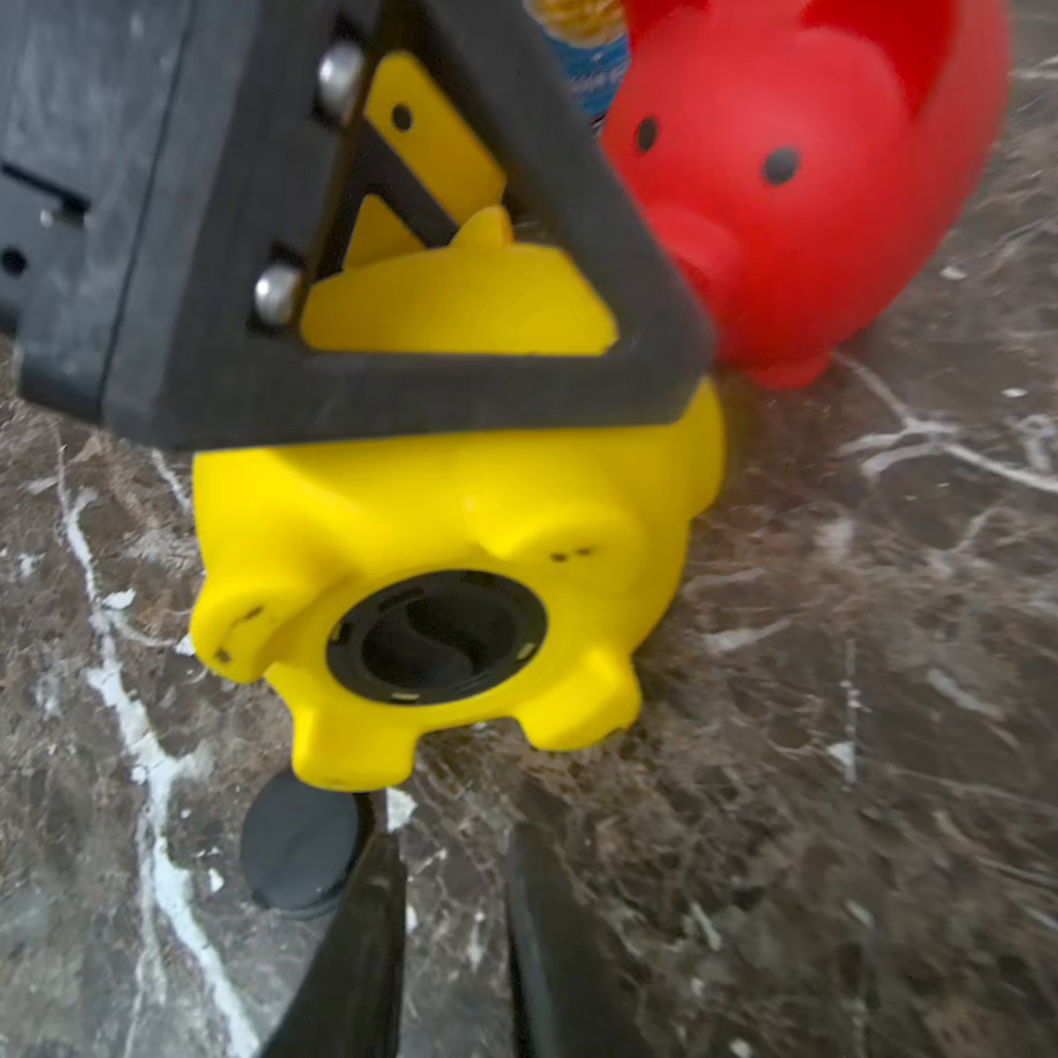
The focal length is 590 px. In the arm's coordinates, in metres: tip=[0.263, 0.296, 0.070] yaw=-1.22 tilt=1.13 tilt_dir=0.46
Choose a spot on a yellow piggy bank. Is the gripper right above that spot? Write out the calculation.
Yellow piggy bank: pixel (435, 513)
Spot straight below the gripper: (508, 913)
Offset right in the image ≈ 0.002 m
Offset up in the image ≈ 0.043 m
Image right, in the arm's axes = (cos(yaw), sin(yaw)) = (cos(-1.22), sin(-1.22)) = (0.344, -0.939)
Image up, in the arm's axes = (-sin(yaw), cos(yaw)) = (0.939, 0.344)
Move = offset right × image right + offset up × image up = 0.002 × (0.344, -0.939) + 0.043 × (0.939, 0.344) = (0.041, 0.013) m
Goal = tip + move = (0.263, 0.296) + (0.041, 0.013) = (0.304, 0.309) m
Length of the move = √(0.041² + 0.013²) = 0.043 m
Lined up (within 0.02 m)? 0.043 ≥ 0.02, so no
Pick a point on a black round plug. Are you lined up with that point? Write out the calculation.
Black round plug: pixel (298, 856)
Spot straight below the gripper: (508, 913)
Offset right in the image ≈ -0.053 m
Offset up in the image ≈ 0.012 m
Image right, in the arm's axes = (cos(yaw), sin(yaw)) = (cos(-1.22), sin(-1.22)) = (0.344, -0.939)
Image up, in the arm's axes = (-sin(yaw), cos(yaw)) = (0.939, 0.344)
Move = offset right × image right + offset up × image up = -0.053 × (0.344, -0.939) + 0.012 × (0.939, 0.344) = (-0.007, 0.054) m
Goal = tip + move = (0.263, 0.296) + (-0.007, 0.054) = (0.256, 0.350) m
Length of the move = √((-0.007)² + 0.054²) = 0.054 m
Lined up (within 0.02 m)? 0.054 ≥ 0.02, so no
